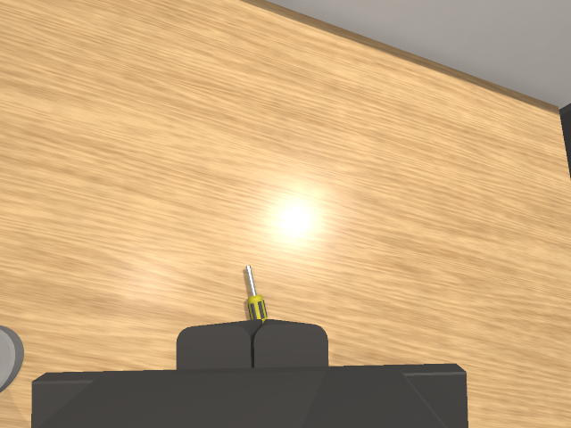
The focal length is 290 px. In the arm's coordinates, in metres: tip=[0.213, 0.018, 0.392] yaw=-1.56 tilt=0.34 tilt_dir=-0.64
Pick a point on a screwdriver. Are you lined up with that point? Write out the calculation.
Screwdriver: pixel (255, 300)
Where the gripper would land: (233, 315)
Gap right in the image ≈ 0.030 m
Gap up in the image ≈ 0.021 m
Image right, in the arm's axes = (cos(yaw), sin(yaw)) = (cos(-1.56), sin(-1.56)) = (0.011, -1.000)
Image up, in the arm's axes = (-sin(yaw), cos(yaw)) = (1.000, 0.011)
Move = gap right * image right + gap up * image up = 0.030 * (0.011, -1.000) + 0.021 * (1.000, 0.011) = (0.021, -0.030) m
New position = tip + move = (0.213, 0.018) + (0.021, -0.030) = (0.234, -0.012) m
Length of the move = sqrt(0.021^2 + (-0.030)^2) = 0.037 m
Lined up (within 0.02 m)? 0.037 >= 0.02, so no
